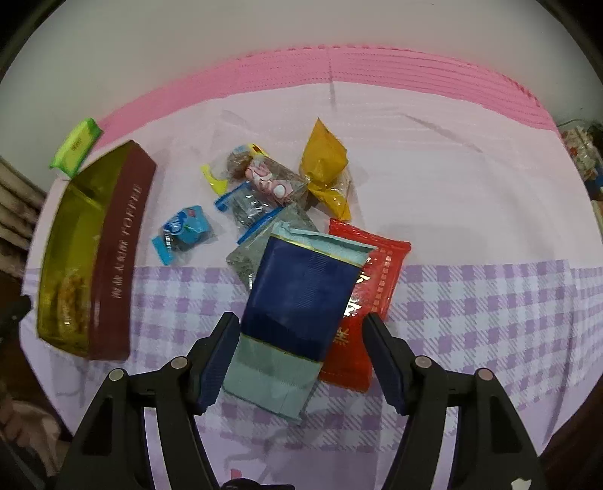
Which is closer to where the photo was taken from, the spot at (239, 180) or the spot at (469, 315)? The spot at (469, 315), it seems.
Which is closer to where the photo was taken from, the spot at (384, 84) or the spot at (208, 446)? The spot at (208, 446), it seems.
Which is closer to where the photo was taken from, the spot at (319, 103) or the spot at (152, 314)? The spot at (152, 314), it seems.
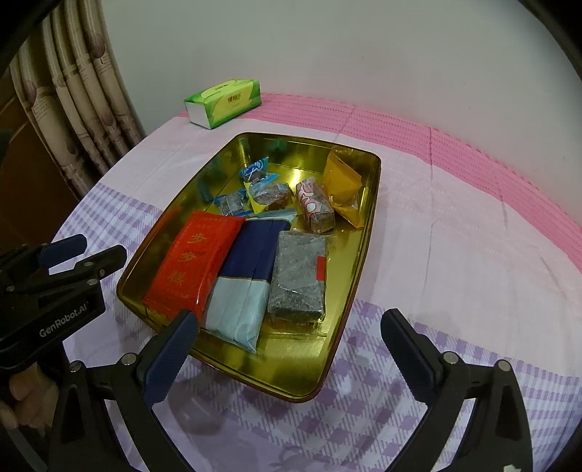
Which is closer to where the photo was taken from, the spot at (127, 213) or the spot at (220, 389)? The spot at (220, 389), it seems.
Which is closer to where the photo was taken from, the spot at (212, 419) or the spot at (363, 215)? The spot at (212, 419), it seems.
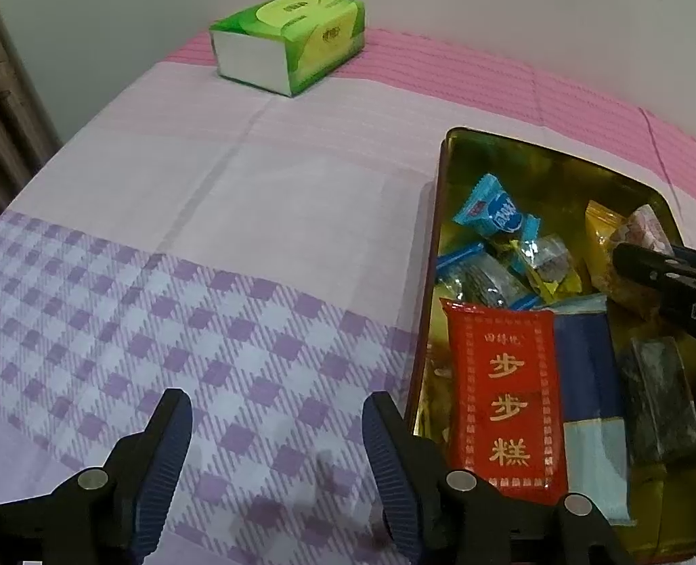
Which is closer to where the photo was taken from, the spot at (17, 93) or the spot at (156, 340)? The spot at (156, 340), it seems.
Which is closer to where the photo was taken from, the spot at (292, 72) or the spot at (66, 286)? The spot at (66, 286), it seems.
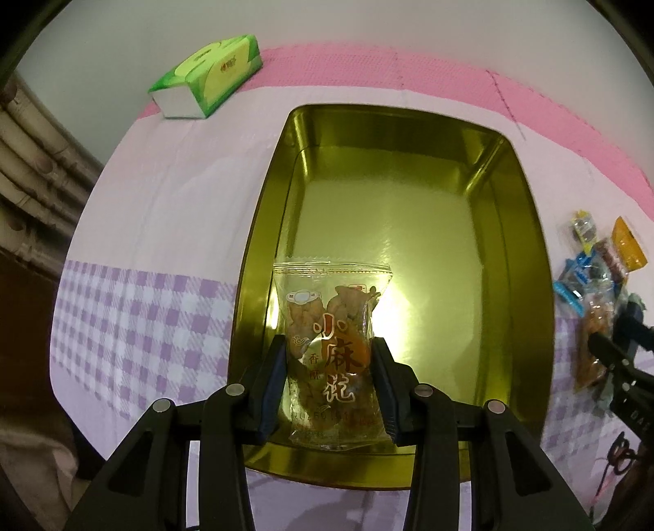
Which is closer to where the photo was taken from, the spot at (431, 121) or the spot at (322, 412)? The spot at (322, 412), it seems.
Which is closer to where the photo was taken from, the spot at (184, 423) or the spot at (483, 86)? The spot at (184, 423), it seems.
